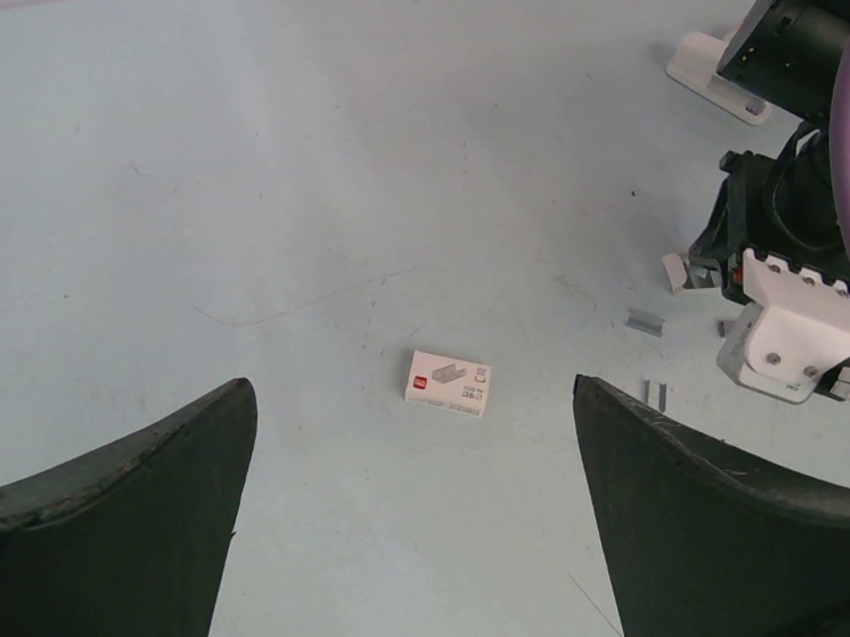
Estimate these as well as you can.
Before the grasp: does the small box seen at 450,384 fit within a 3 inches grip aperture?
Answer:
Yes
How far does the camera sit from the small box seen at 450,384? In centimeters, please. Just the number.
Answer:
38.4
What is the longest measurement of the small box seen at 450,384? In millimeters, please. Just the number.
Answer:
54
